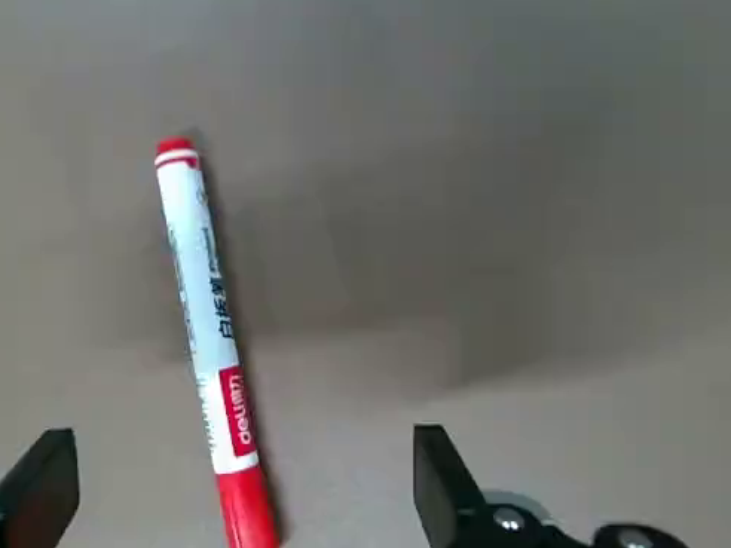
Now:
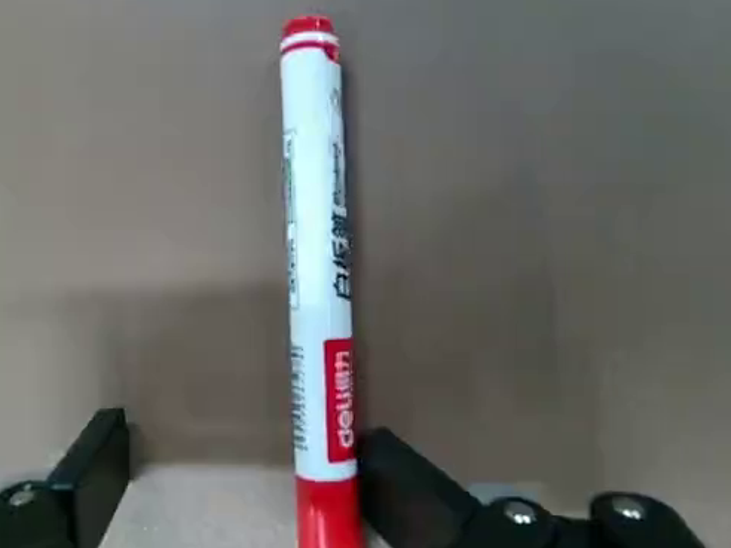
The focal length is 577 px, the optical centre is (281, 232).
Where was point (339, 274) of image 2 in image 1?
[222, 321]
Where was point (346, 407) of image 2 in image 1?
[242, 415]
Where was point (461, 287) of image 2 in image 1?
[311, 314]
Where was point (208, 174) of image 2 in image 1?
[124, 263]
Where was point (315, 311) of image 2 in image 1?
[208, 352]
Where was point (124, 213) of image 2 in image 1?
[68, 302]
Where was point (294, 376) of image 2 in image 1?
[202, 401]
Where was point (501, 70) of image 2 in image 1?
[315, 152]
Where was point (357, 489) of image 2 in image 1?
[261, 474]
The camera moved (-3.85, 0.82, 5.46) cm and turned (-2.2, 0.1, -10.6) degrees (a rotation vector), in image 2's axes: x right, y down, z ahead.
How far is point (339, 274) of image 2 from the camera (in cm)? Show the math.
In image 1: (222, 321)
Lens distortion: small
Corrected for the turn = (222, 321) rotated by (2.2, -0.1, 10.6) degrees = (208, 286)
Disparity in x = 208 - 339 = -131 px
Pixels from centre = 208 - 281 = -73 px
Depth = (focal length * move right - pixels from centre * move ahead) / disparity = (577 * (-3.85) - (-73) * 5.46) / (-131) = (-2221.45 - (-398.58)) / (-131) = -1822.87 / (-131) = 13.9 cm
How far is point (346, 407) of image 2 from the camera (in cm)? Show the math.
In image 1: (242, 415)
Lens distortion: small
Corrected for the turn = (242, 415) rotated by (2.2, -0.1, 10.6) degrees = (211, 381)
Disparity in x = 211 - 346 = -135 px
Pixels from centre = 211 - 281 = -70 px
Depth = (focal length * move right - pixels from centre * move ahead) / disparity = (577 * (-3.85) - (-70) * 5.46) / (-135) = (-2221.45 - (-382.2)) / (-135) = -1839.25 / (-135) = 13.6 cm
